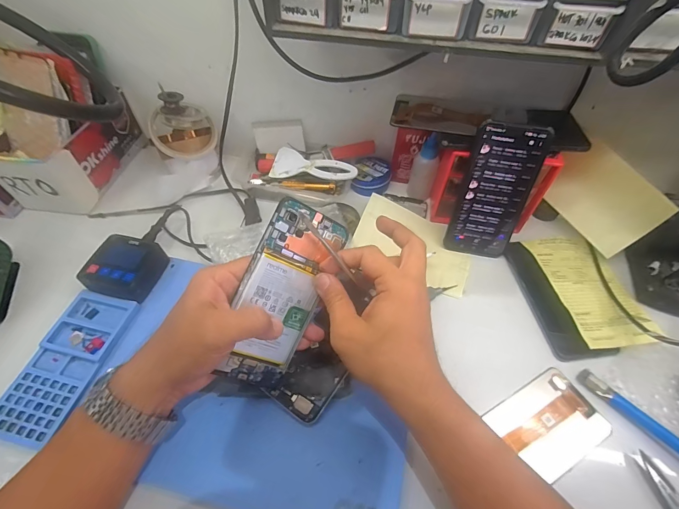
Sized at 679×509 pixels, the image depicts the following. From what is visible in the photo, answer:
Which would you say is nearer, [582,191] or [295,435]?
[295,435]

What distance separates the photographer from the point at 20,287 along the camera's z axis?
1.350 ft

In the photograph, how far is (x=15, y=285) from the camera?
0.410 metres

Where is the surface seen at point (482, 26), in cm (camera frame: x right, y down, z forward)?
(11.8, -18.8, 28.5)

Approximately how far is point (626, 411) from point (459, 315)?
0.568 feet

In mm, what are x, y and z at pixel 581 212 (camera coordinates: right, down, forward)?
(322, -57, 462)

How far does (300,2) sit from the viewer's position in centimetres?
29.4

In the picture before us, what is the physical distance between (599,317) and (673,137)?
30.3cm

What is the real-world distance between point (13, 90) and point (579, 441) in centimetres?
65.0

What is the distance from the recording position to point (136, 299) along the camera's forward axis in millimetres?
382

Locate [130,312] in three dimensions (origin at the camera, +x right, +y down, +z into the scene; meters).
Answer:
(-0.228, 0.063, 0.379)

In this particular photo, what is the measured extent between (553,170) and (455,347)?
9.15 inches

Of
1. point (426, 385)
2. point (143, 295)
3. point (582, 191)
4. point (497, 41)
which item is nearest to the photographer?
point (426, 385)

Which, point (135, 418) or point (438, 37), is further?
point (438, 37)

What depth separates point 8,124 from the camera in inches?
17.03

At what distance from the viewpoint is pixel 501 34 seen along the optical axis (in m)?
0.287

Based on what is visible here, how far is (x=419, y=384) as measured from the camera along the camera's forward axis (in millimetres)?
245

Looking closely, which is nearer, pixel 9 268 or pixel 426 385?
pixel 426 385

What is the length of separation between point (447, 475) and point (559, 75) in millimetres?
450

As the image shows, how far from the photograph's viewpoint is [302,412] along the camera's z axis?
0.325 meters

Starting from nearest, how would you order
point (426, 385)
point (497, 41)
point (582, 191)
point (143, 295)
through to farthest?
point (426, 385) → point (497, 41) → point (143, 295) → point (582, 191)

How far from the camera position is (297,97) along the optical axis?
48.6cm

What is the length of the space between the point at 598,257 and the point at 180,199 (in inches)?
22.46
